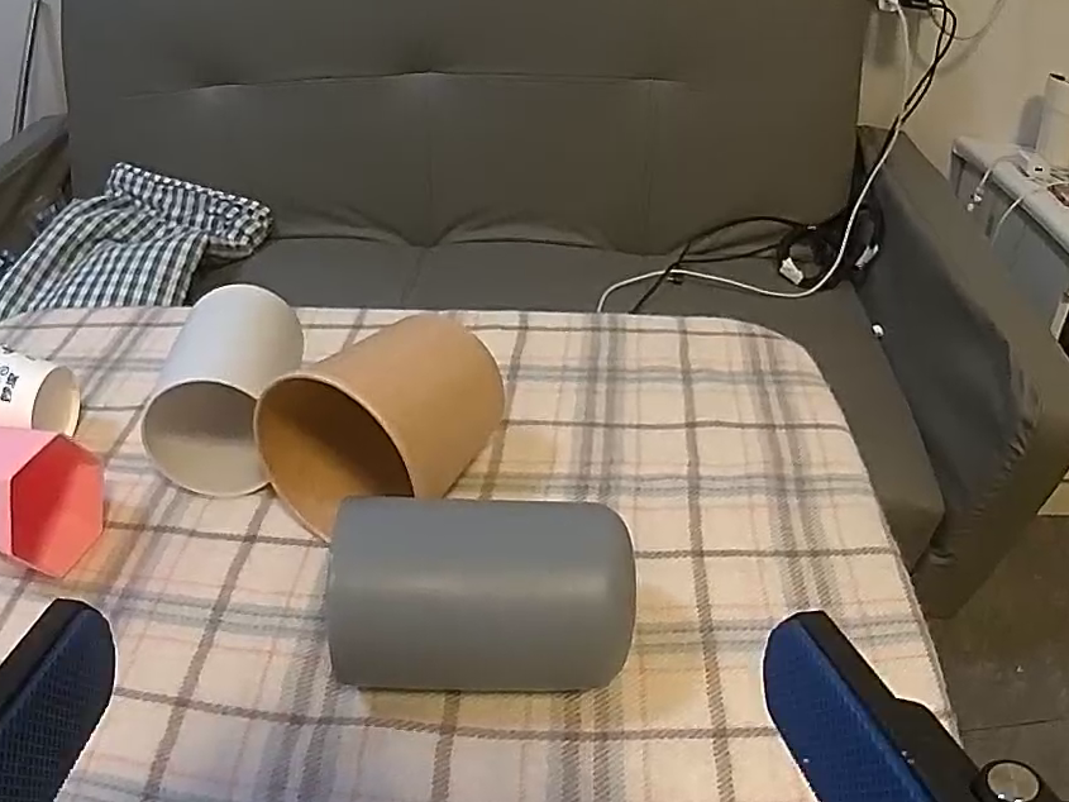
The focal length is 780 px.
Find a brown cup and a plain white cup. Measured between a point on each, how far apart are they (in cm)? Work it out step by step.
Brown cup: pixel (391, 416), depth ≈ 29.7 cm
Plain white cup: pixel (243, 337), depth ≈ 36.7 cm
Gap in the image plane ≈ 8.4 cm
Depth gap = 36.7 - 29.7 = 7.0 cm
Total distance = √(gap in the image plane² + depth gap²) = √(8.4² + 7.0²) = 10.9 cm
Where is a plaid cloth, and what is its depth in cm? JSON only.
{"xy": [130, 244], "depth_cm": 93.0}
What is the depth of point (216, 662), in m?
0.291
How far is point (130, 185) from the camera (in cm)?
104.6
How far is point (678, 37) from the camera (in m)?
0.881
